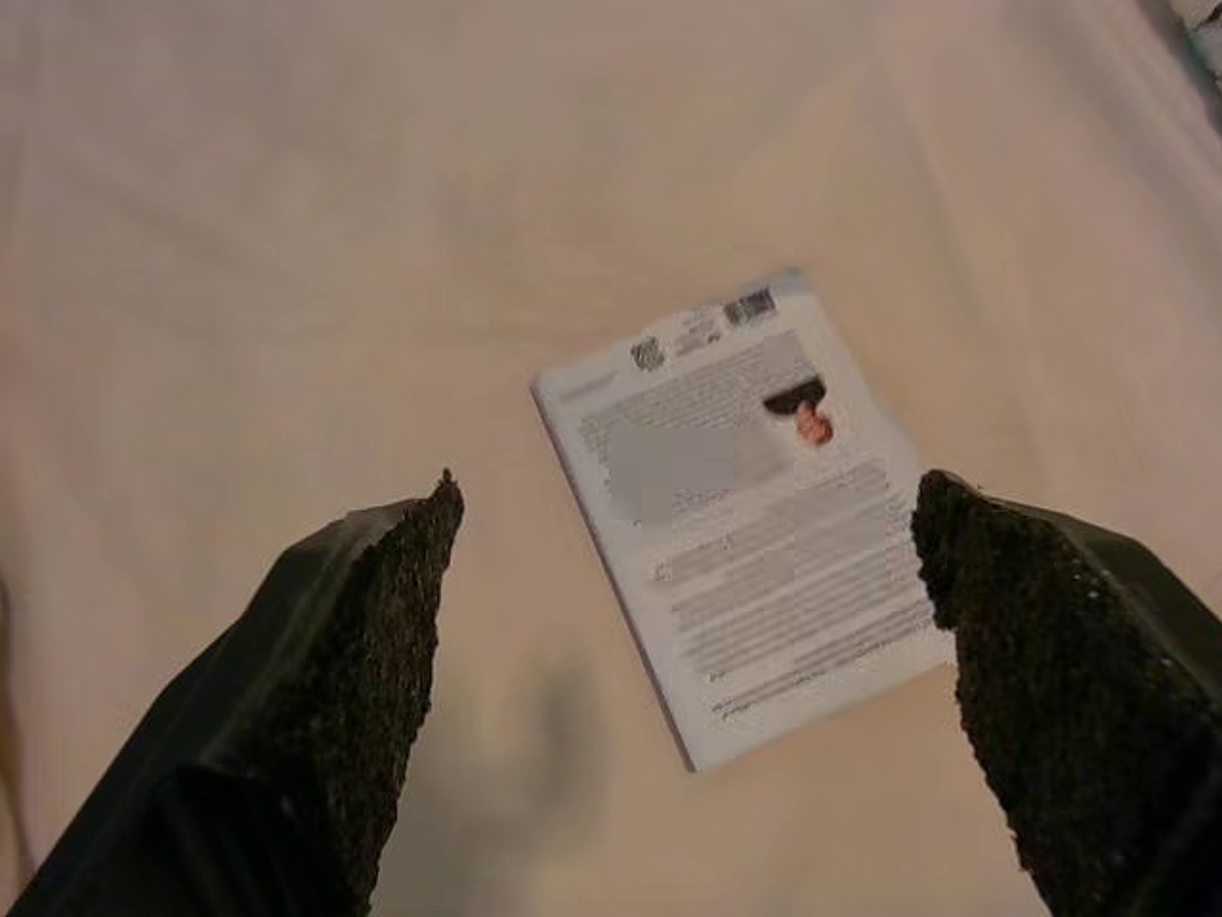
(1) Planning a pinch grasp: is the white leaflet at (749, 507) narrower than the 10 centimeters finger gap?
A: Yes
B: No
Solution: B
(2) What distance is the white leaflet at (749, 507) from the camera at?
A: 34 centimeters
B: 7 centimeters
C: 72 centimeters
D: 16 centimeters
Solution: A
